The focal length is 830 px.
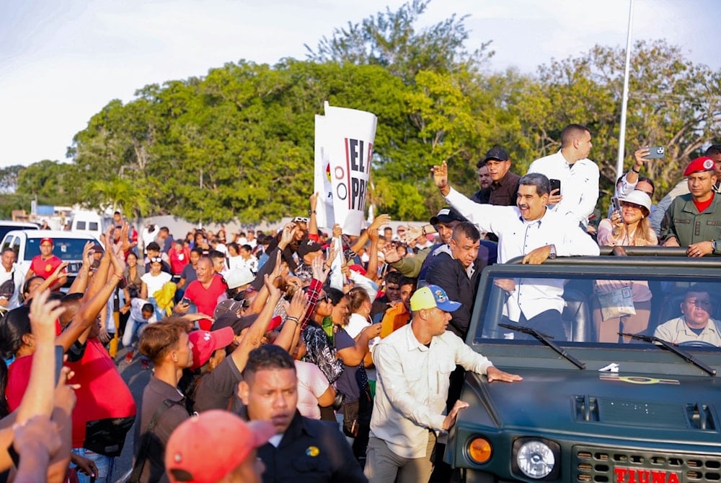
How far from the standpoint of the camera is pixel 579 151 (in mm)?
7086

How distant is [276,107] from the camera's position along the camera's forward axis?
1948 inches

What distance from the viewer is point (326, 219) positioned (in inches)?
386

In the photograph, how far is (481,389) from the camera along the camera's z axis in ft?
15.6

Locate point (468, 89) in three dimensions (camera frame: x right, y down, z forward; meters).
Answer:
(6.44, -9.05, 49.88)

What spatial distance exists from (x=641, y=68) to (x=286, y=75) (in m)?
23.4

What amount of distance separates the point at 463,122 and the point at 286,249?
126 ft

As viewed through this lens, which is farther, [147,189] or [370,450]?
[147,189]

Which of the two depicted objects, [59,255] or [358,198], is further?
[59,255]

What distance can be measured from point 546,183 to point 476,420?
2.28 m

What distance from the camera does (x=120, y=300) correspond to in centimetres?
1422

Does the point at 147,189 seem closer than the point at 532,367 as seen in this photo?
No

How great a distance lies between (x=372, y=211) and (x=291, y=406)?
34212 mm

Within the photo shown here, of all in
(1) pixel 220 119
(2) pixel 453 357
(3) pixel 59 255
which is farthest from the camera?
(1) pixel 220 119

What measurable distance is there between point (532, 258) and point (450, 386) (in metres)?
1.02

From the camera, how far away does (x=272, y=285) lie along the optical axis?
16.7 feet

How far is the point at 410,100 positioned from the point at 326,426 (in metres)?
46.3

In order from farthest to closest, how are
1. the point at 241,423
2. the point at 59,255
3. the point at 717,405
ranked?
the point at 59,255
the point at 717,405
the point at 241,423

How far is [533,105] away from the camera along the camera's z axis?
35719 millimetres

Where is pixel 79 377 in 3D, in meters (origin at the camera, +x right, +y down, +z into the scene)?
(-1.71, 0.82, 5.07)

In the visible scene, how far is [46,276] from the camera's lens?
12.1 meters

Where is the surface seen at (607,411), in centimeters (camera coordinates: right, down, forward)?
(128, 88, 431)

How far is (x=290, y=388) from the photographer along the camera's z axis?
3234mm
